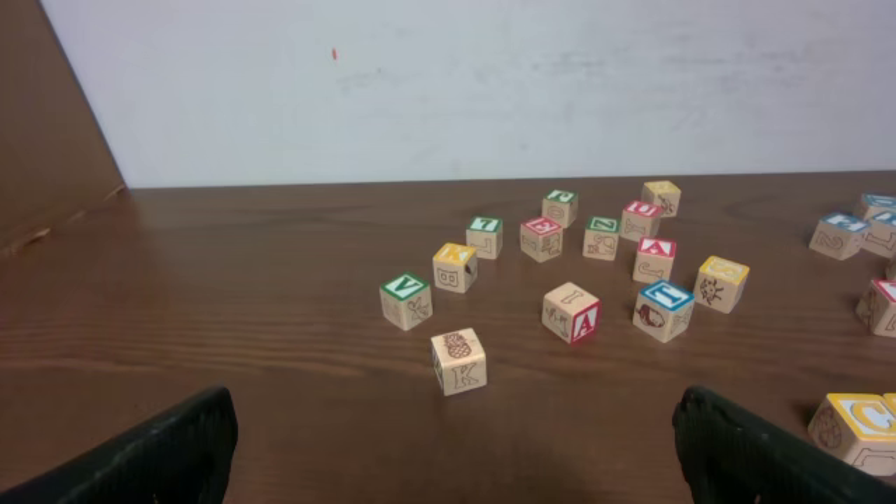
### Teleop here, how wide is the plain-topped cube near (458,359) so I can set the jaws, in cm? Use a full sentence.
The physical width of the plain-topped cube near (458,359) comes out to 3.3 cm.

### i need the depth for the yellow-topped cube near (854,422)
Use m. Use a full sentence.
The yellow-topped cube near (854,422) is at a depth of 0.238 m.

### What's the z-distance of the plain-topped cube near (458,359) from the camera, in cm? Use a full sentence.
In this image, the depth of the plain-topped cube near (458,359) is roughly 29.4 cm.

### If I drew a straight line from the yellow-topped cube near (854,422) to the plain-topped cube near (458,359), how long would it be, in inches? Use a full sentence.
From the yellow-topped cube near (854,422) to the plain-topped cube near (458,359) it is 8.5 in.

